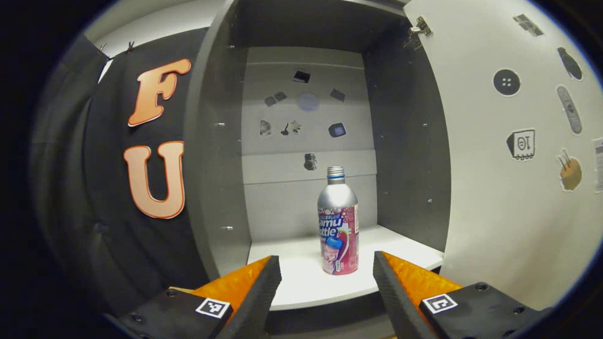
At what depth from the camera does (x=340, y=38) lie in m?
0.435

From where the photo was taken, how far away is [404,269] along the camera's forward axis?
0.338ft

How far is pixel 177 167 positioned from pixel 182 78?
0.410 m

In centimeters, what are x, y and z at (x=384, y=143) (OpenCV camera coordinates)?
(21.2, -7.8, 47.8)

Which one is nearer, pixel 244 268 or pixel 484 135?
pixel 244 268

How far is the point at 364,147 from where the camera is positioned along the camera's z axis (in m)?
0.534

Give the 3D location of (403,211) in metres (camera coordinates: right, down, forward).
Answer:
(0.233, 0.112, 0.411)

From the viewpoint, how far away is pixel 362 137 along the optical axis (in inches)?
21.08

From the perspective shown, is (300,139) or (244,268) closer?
(244,268)

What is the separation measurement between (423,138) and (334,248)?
0.287 meters

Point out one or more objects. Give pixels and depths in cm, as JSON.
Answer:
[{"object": "silver bottle", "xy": [337, 224], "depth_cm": 27.2}, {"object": "white shelf", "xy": [298, 282], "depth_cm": 27.0}, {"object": "cabinet", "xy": [225, 128], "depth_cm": 30.8}]

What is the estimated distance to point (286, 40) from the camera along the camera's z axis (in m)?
0.446

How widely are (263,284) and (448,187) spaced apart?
1.066ft

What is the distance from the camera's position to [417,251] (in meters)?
0.311

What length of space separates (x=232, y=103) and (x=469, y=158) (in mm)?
430

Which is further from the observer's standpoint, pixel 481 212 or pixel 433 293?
pixel 481 212

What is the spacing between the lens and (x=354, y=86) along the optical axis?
20.96 inches

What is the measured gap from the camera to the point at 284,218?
494 millimetres
